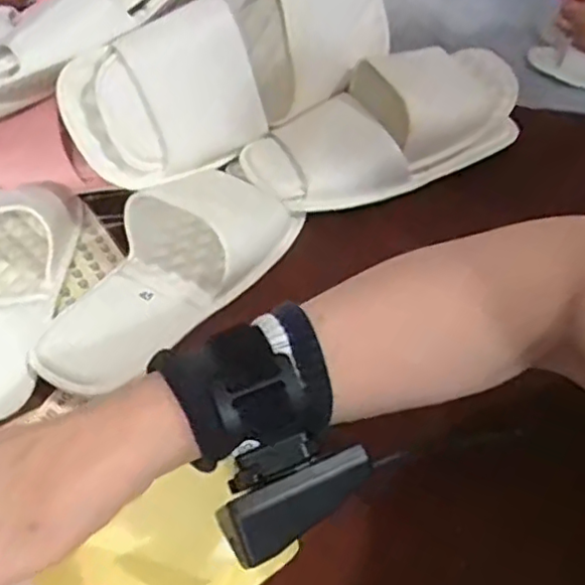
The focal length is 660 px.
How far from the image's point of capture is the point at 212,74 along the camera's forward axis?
519 millimetres

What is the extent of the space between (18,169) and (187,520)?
0.34m

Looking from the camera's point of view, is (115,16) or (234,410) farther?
(115,16)

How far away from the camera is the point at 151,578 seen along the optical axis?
31.5 centimetres

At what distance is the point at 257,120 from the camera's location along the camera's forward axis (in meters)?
0.53

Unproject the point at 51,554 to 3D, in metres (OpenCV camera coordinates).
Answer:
(-0.092, 0.100, 0.247)

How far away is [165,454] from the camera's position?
257 mm

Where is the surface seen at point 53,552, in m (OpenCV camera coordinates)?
(-0.091, 0.099, 0.248)

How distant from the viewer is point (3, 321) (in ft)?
1.46

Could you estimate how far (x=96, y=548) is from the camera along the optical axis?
326mm

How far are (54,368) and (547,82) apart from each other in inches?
29.75

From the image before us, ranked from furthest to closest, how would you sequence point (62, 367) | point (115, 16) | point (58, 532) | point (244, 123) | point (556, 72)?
point (556, 72) > point (244, 123) > point (115, 16) > point (62, 367) > point (58, 532)

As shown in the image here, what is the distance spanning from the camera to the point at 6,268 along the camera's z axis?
48.1 cm

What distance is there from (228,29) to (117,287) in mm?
204

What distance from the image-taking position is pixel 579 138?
0.58 meters

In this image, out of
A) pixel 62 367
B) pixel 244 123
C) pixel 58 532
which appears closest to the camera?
pixel 58 532

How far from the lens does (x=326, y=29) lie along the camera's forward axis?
0.54m

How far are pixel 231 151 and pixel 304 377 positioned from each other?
30.7cm

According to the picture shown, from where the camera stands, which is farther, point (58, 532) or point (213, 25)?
point (213, 25)

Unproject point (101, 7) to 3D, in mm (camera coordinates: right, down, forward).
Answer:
(-139, -206, 482)

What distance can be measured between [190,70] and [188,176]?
0.348 feet

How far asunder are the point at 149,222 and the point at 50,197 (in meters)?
0.07

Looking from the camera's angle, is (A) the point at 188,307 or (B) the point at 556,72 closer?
(A) the point at 188,307
